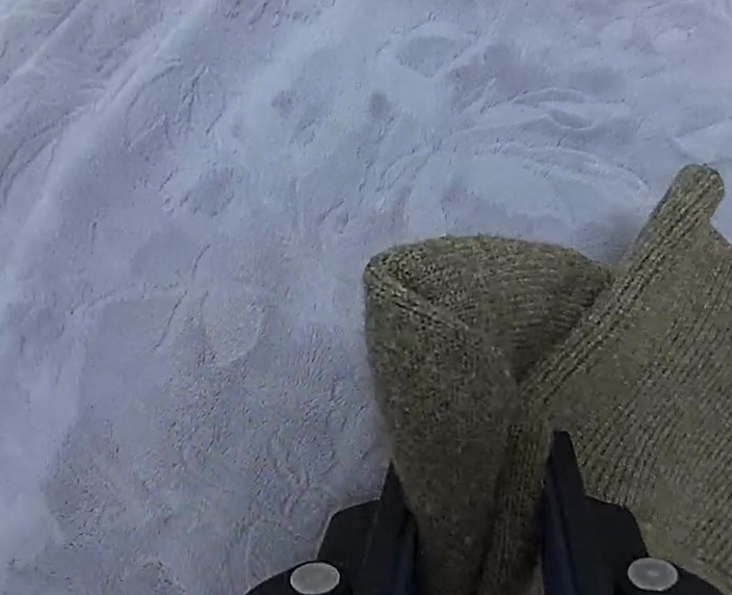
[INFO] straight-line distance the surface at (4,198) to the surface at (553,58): 0.224 m.
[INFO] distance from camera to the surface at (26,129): 0.244 m.
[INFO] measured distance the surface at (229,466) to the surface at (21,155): 0.160 m.
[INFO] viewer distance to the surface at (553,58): 0.203 m.
